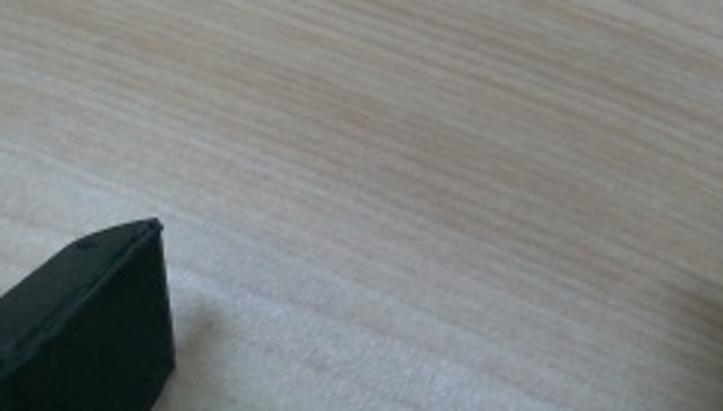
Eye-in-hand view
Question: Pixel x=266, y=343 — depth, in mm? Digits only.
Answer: 101

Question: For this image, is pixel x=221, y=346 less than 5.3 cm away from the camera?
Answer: nope

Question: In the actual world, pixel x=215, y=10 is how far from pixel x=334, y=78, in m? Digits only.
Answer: 0.031

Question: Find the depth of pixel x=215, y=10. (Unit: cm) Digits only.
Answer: 13.5

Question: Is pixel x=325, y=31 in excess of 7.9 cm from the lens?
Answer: yep

